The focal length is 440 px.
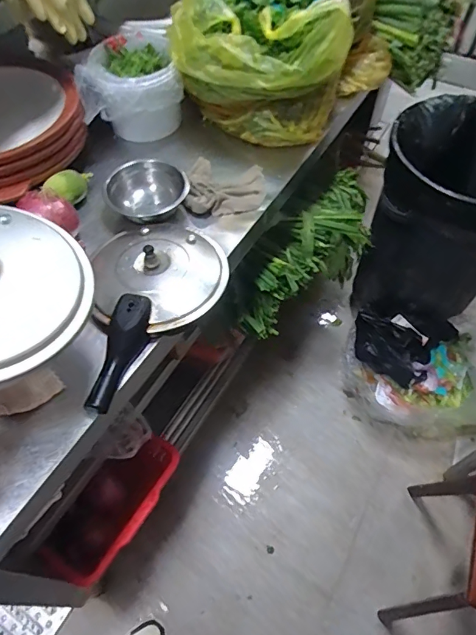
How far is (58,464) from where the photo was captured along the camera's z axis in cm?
62.6

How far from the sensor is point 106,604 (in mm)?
1214

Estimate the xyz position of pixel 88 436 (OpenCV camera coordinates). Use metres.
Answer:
(-0.225, 0.179, 0.659)

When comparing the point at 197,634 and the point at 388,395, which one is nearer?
the point at 197,634

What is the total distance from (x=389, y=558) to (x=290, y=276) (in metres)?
0.882

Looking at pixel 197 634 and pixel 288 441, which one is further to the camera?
pixel 288 441

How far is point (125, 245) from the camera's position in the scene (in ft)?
2.704

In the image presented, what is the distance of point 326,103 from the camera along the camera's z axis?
104.0 cm

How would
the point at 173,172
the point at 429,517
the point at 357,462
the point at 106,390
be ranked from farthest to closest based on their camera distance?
the point at 357,462 → the point at 429,517 → the point at 173,172 → the point at 106,390

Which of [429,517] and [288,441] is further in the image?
[288,441]

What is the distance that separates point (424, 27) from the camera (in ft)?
3.661

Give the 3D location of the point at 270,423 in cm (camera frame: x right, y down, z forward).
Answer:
(11.4, 37.0, 153.2)

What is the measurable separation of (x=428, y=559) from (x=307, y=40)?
1365mm

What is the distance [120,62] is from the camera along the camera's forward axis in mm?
1033

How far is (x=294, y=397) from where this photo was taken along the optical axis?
1.582 meters

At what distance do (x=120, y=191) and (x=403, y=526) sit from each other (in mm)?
1229

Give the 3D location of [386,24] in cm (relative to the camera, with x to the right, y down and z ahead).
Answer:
(40.5, -79.7, 118.9)

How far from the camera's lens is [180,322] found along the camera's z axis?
735 millimetres

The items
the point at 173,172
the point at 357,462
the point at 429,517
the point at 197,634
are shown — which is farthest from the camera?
the point at 357,462

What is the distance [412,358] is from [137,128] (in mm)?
1125

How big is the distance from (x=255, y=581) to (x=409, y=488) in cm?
54.7

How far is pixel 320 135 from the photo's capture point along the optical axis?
42.34 inches

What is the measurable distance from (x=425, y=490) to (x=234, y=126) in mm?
1170
